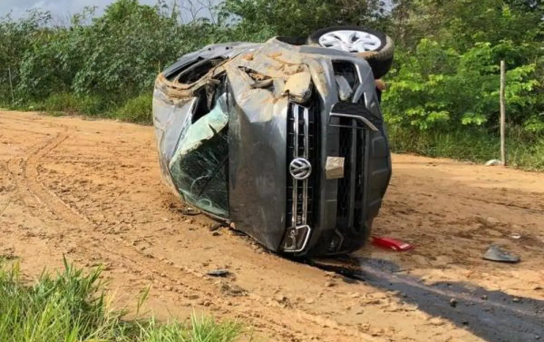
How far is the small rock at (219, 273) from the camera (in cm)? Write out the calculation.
Endpoints: (206, 273), (230, 273)
Physical size ≈ 17.0 cm
Apparent size = 230 − 206 = 24 px
Focal length ≈ 620 px
Distance from the camera = focal length × physical size ÷ apparent size = 620 × 17.0 ÷ 24 = 439.2 cm
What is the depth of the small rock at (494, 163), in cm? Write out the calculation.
Endpoints: (484, 163), (501, 162)
Physical size ≈ 25.4 cm
Apparent size = √((501 − 484)² + (163 − 162)²) = 17 px
Distance from the camera = focal length × physical size ÷ apparent size = 620 × 25.4 ÷ 17 = 926.4 cm
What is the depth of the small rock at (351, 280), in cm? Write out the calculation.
Endpoints: (342, 278), (358, 282)
Physical size ≈ 12.3 cm
Apparent size = √((358 − 342)² + (282 − 278)²) = 16 px
Distance from the camera = focal length × physical size ÷ apparent size = 620 × 12.3 ÷ 16 = 476.6 cm
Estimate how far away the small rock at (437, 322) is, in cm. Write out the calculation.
Endpoints: (427, 321), (444, 321)
Physical size ≈ 10.7 cm
Apparent size = 444 − 427 = 17 px
Distance from the camera = focal length × physical size ÷ apparent size = 620 × 10.7 ÷ 17 = 390.2 cm
